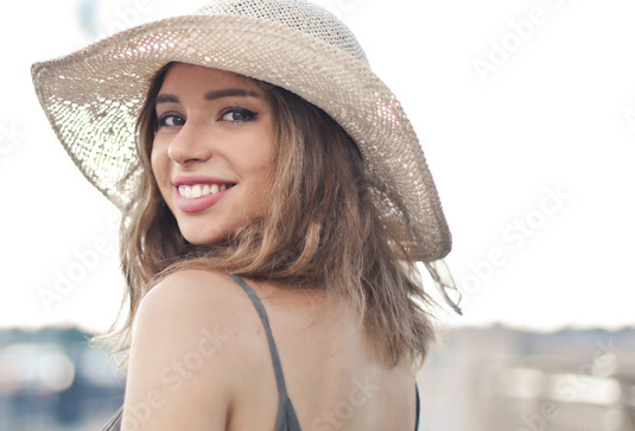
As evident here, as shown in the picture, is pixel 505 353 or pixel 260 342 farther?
pixel 505 353

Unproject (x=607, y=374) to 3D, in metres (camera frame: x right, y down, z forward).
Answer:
(1.03, 0.57, 3.40)

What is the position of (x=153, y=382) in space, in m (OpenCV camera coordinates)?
(-0.22, 0.23, 1.22)

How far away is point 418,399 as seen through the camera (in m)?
1.80

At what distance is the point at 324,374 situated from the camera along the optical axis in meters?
1.38

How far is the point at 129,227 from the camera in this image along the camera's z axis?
203 cm

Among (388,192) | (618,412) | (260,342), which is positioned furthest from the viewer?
(618,412)

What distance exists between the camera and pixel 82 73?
79.0 inches

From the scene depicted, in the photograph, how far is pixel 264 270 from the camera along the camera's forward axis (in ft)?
4.61

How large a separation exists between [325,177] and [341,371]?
1.23 feet

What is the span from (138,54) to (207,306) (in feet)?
2.32

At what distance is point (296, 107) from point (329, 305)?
0.41 meters

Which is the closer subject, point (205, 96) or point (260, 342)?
point (260, 342)

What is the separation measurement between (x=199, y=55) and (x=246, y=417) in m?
0.66

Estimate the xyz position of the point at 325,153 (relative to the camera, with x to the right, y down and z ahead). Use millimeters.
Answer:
(14, -112, 1679)

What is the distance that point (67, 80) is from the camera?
6.79 ft

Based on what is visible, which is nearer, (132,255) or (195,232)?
(195,232)

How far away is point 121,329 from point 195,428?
0.70 m

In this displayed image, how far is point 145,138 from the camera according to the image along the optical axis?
195 centimetres

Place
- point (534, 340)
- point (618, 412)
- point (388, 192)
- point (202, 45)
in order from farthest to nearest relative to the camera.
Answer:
point (534, 340) → point (618, 412) → point (388, 192) → point (202, 45)

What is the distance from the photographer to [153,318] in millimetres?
1257

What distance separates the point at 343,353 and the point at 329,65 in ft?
1.63

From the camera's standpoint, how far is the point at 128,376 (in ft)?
4.07
